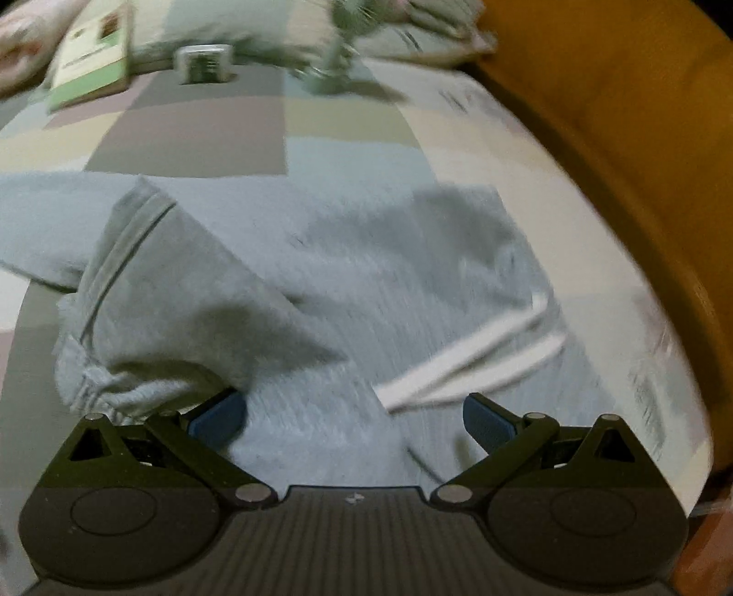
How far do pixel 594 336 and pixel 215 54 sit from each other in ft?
2.020

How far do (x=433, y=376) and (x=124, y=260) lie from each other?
0.163 meters

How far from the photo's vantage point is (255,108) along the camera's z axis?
0.380 m

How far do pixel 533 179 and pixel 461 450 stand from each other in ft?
1.403

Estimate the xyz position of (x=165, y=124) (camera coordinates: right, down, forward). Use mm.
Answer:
(-241, -241, 334)

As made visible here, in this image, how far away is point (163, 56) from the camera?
0.417 meters

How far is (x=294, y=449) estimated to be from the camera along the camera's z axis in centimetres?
13.1

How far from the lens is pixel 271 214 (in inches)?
8.52

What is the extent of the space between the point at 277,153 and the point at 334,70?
0.228m

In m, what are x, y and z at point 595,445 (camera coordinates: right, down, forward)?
(0.057, 0.031, 0.063)

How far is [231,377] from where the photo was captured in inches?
4.82

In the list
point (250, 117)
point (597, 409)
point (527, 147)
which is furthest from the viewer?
point (527, 147)

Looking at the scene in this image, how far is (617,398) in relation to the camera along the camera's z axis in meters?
0.241

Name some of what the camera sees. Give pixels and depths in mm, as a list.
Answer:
- soft grey cotton sweatpants [348,294]: 197 mm

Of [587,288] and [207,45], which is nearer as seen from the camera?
[587,288]

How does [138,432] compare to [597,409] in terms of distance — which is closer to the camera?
[138,432]

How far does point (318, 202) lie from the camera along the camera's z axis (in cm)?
22.0

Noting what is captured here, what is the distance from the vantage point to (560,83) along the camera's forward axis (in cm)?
47.6
